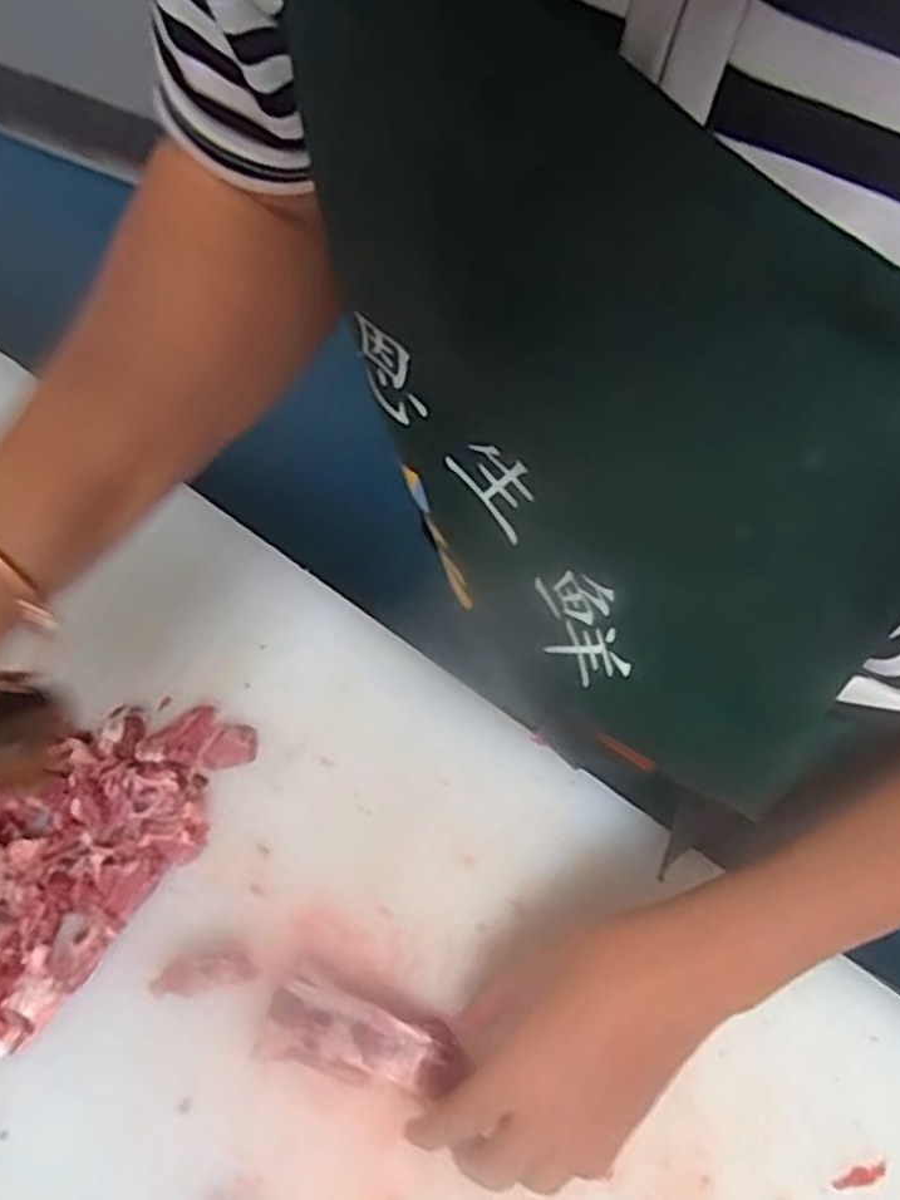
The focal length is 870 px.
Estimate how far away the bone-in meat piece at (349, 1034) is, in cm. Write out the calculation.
Edge pixels: (267, 1007), (466, 1066)
Physical size ≈ 11.3 cm
Size in pixels = sqrt((466 - 267)^2 + (1066 - 1007)^2) = 208 px
Depth = focal length * physical size / size in pixels = 870 * 11.3 / 208 = 47.3 cm
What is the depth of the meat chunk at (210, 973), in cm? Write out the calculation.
Edge pixels: (149, 986), (254, 961)
Physical size ≈ 6.3 cm
Size in pixels = sqrt((254 - 149)^2 + (986 - 961)^2) = 108 px
Depth = focal length * physical size / size in pixels = 870 * 6.3 / 108 = 50.8 cm
